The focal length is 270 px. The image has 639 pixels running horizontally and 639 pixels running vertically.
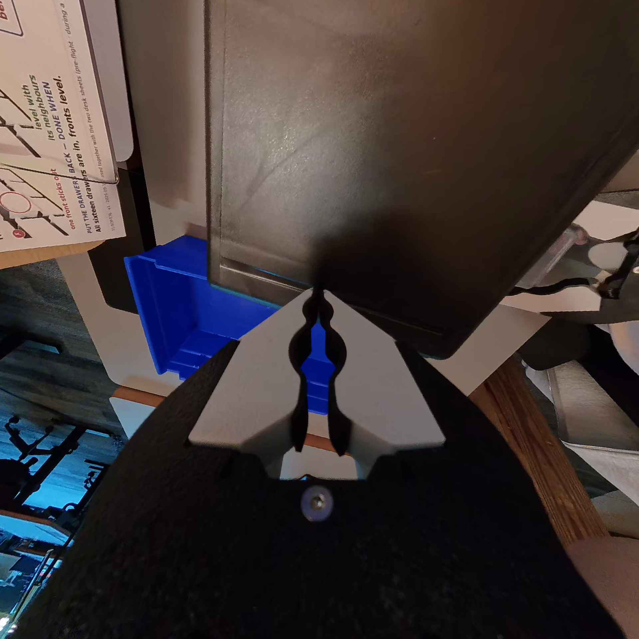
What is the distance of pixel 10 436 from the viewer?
3.041 metres

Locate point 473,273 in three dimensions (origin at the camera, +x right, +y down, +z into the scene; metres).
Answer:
(0.075, -0.022, 0.131)

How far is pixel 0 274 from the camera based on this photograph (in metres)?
1.480

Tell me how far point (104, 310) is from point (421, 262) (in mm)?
585

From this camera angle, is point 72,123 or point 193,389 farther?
point 72,123

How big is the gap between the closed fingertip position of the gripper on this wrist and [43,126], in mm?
239

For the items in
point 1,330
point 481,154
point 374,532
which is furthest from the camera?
point 1,330

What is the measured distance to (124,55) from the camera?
265 mm

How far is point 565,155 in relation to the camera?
9.8cm

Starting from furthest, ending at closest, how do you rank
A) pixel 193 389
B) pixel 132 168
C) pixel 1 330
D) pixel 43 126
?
pixel 1 330, pixel 132 168, pixel 43 126, pixel 193 389

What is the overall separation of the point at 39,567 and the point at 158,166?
4557 mm

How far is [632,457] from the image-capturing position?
43.6 cm

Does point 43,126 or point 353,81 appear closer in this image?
point 353,81

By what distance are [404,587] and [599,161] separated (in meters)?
0.145

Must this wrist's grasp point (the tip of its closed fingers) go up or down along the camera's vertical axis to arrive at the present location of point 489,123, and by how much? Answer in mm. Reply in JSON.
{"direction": "up", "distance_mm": 56}

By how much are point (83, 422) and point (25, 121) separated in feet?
11.111

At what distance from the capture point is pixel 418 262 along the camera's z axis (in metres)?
0.132

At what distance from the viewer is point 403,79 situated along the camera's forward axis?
92 mm

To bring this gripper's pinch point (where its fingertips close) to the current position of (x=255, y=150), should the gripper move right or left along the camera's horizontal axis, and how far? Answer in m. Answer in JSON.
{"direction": "left", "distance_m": 0.027}

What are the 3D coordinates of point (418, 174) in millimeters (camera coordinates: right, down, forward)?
(40, -59, 109)

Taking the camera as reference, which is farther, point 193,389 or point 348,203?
point 348,203

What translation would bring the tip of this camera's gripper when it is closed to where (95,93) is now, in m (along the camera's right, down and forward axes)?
(-0.166, -0.153, 0.046)

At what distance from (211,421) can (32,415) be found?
3.951 m

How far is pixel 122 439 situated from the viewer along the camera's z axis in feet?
8.883

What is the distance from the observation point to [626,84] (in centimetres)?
8.5

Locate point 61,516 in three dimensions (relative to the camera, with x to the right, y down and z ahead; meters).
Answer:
(-2.153, 1.637, 2.233)

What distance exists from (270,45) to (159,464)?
0.431 ft
